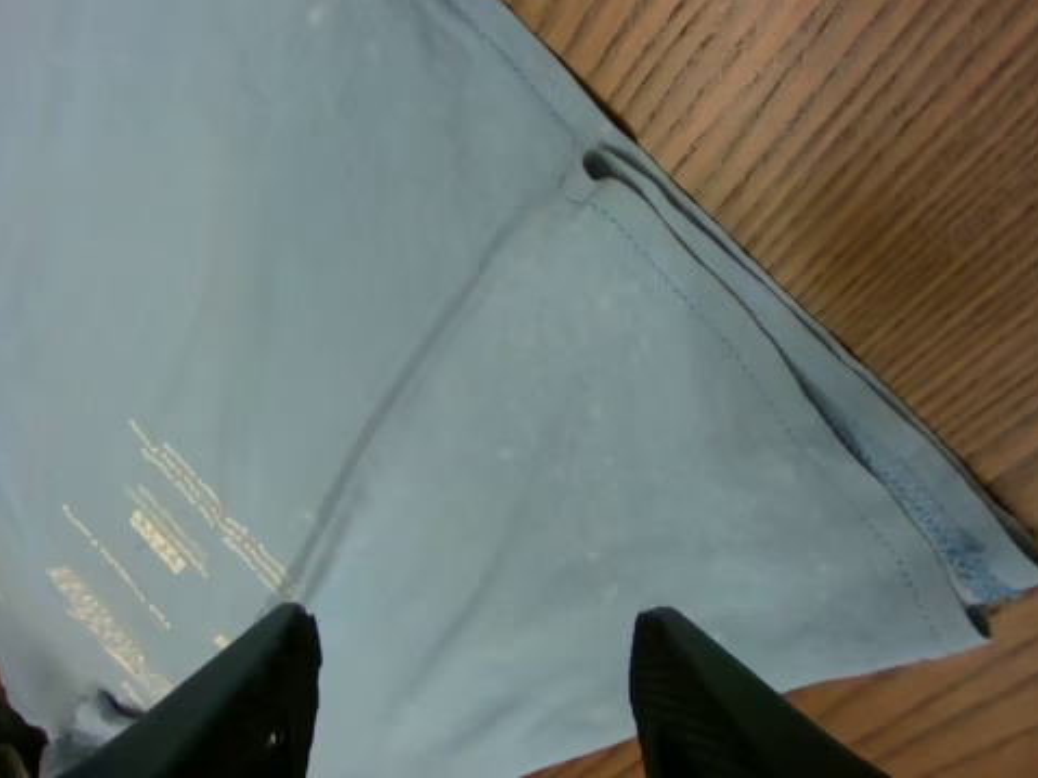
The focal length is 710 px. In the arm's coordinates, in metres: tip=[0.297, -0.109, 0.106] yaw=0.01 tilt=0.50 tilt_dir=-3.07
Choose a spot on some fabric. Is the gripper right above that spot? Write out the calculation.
Fabric: at (388, 375)
Spot straight below the gripper: (684, 348)
Error right in the image ≈ -0.098 m
Error up in the image ≈ -0.032 m
Image right, in the arm's axes = (cos(yaw), sin(yaw)) = (cos(0.01), sin(0.01)) = (1.000, 0.010)
Image up, in the arm's axes = (-sin(yaw), cos(yaw)) = (-0.010, 1.000)
Move = error right × image right + error up × image up = -0.098 × (1.000, 0.010) + (-0.032) × (-0.010, 1.000) = (-0.098, -0.033) m
New position = tip + move = (0.297, -0.109) + (-0.098, -0.033) = (0.199, -0.142) m
Length of the move = √((-0.098)² + (-0.033)²) = 0.103 m
Lined up (within 0.02 m)? 0.103 ≥ 0.02, so no
